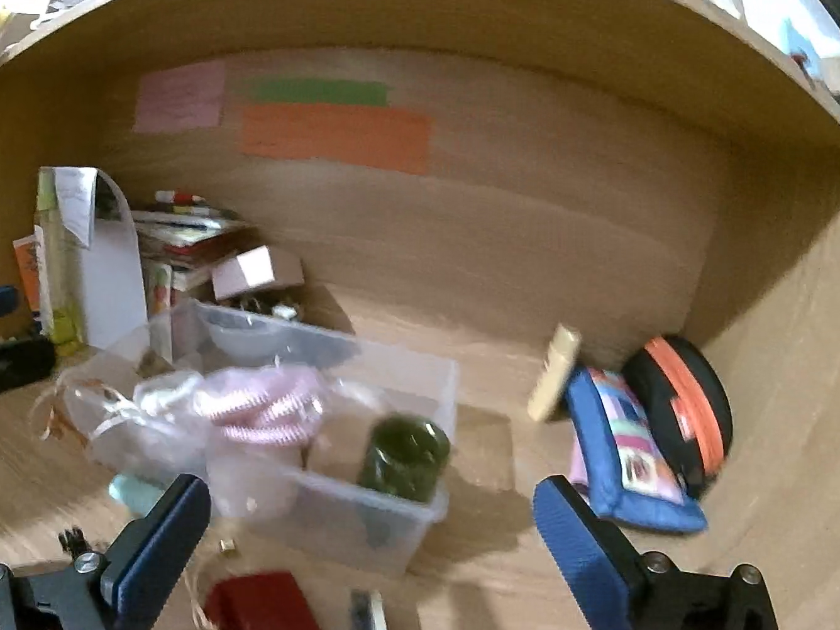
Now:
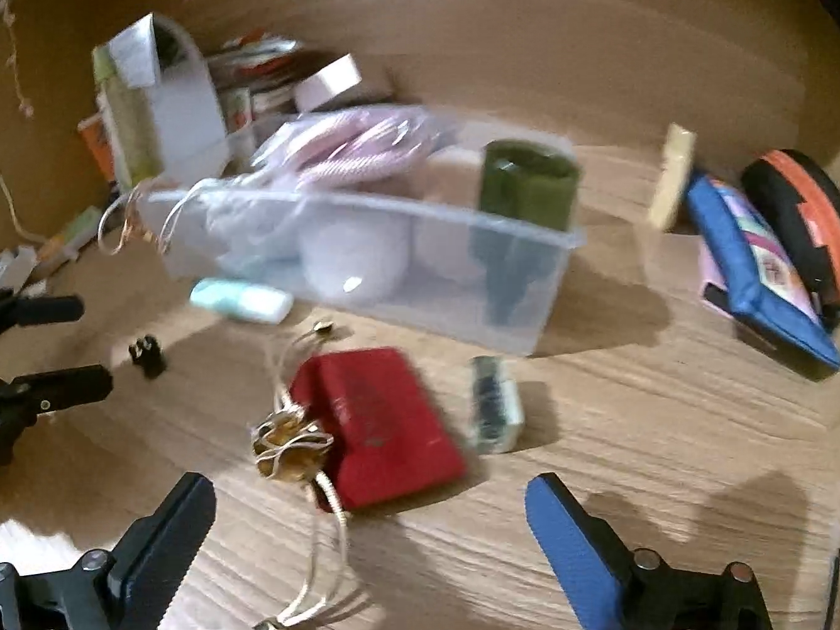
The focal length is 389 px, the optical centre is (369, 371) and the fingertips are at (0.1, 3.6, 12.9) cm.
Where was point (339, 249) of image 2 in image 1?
[243, 480]
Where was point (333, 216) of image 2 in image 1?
[239, 459]
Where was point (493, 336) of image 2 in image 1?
[370, 562]
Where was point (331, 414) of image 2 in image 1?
out of view
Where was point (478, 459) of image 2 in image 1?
out of view
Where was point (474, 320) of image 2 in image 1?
[353, 551]
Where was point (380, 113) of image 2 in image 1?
[284, 382]
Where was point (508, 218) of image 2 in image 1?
[382, 493]
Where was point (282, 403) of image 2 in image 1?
[200, 621]
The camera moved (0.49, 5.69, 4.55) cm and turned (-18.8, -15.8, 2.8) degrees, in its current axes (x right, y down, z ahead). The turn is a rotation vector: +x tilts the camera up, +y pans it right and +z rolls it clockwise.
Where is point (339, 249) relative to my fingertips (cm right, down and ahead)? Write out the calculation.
Same point in image 1: (243, 480)
Lens distortion: too large to triangulate
Estimated depth ≈ 18.3 cm
Right of the camera ≈ -1.5 cm
Down from the camera ≈ -6.0 cm
Offset = (right, down, depth) - fingertips = (-1.5, -6.0, 18.3) - (0.1, 3.6, 12.9) = (-1.6, -9.6, 5.4) cm
Between the fingers? no
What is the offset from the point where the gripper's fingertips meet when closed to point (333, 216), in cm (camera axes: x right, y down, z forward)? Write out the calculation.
Same point in image 1: (239, 459)
Lens distortion: too large to triangulate
Estimated depth ≈ 16.7 cm
Right of the camera ≈ -1.7 cm
Down from the camera ≈ -7.1 cm
Offset = (right, down, depth) - fingertips = (-1.7, -7.1, 16.7) - (0.1, 3.6, 12.9) = (-1.8, -10.7, 3.8) cm
Between the fingers? no
